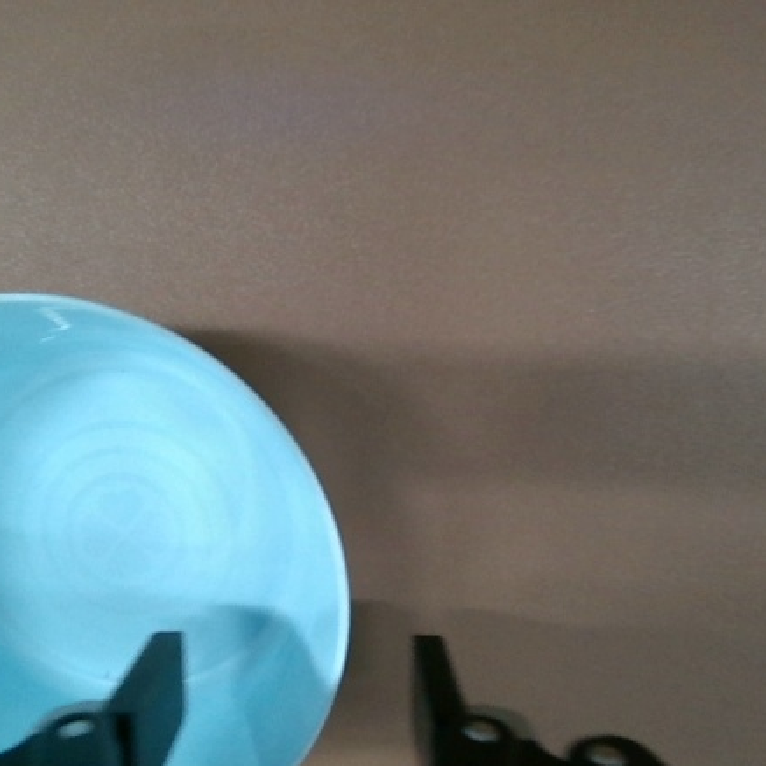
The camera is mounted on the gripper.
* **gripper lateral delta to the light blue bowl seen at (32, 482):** 7 centimeters to the left
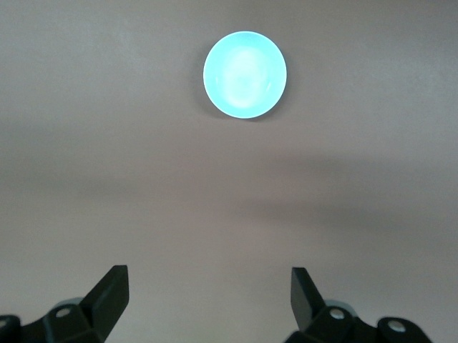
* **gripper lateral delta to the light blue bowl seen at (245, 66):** 4 centimeters to the right
